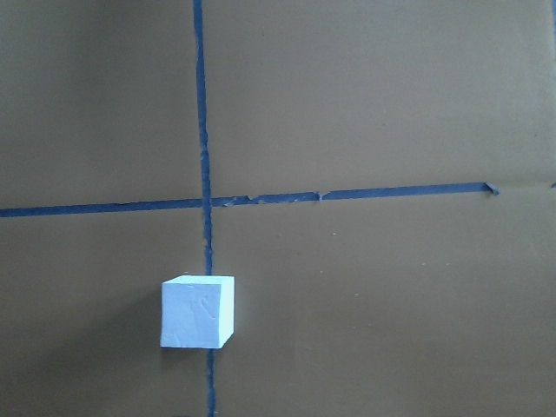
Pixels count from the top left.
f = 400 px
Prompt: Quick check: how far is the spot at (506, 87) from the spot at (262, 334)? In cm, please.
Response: 37.6 centimeters.

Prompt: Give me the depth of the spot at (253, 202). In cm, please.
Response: 44.4 centimeters.

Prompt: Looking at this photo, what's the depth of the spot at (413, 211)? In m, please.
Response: 0.433 meters.

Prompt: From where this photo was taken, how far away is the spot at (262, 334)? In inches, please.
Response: 17.2 inches.

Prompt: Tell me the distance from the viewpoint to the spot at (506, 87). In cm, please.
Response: 43.3 centimeters.

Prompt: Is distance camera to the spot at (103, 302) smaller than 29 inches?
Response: Yes.

